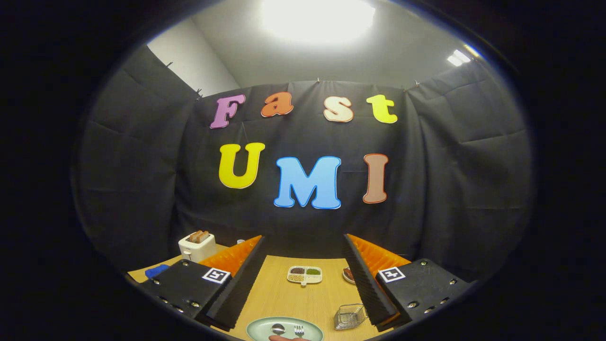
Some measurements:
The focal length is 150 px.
Going straight from the white toaster at pixel <198, 246> to the white divided dish at pixel <304, 275> covers 46.2cm.
The depth at the white toaster at pixel <198, 246> is 44.6cm.
As far as I can tell, the surface at <378, 111> is 77.8cm from the camera.
Seen from the camera, of the surface at <202, 242> and the surface at <422, 235> the further one is the surface at <422, 235>.
As for the white divided dish at pixel <304, 275> and the surface at <359, 212>, the farther away is the surface at <359, 212>.
A straight line from the surface at <345, 98> to the surface at <316, 257> would be 105.3cm long.
Relative to the camera, the surface at <318, 225> sits at a depth of 74.5cm.
